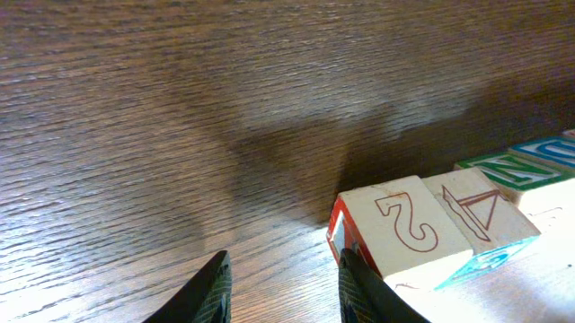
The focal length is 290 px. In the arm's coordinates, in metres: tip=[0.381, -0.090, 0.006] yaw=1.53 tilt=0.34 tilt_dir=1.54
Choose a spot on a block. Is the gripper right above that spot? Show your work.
Block: pixel (392, 223)
Spot straight below the gripper: (271, 234)
Gap right in the picture ≈ 0.031 m
Gap up in the picture ≈ 0.016 m
Picture right, in the arm's axes = (cos(yaw), sin(yaw)) = (cos(1.53), sin(1.53)) = (0.041, 0.999)
Picture up, in the arm's axes = (-sin(yaw), cos(yaw)) = (-0.999, 0.041)
Move = gap right × picture right + gap up × picture up = 0.031 × (0.041, 0.999) + 0.016 × (-0.999, 0.041) = (-0.015, 0.032) m
Target = tip + move = (0.381, -0.090) + (-0.015, 0.032) = (0.366, -0.058) m
Length of the move = √((-0.015)² + 0.032²) = 0.035 m
Lined up (within 0.02 m)? 0.035 ≥ 0.02, so no
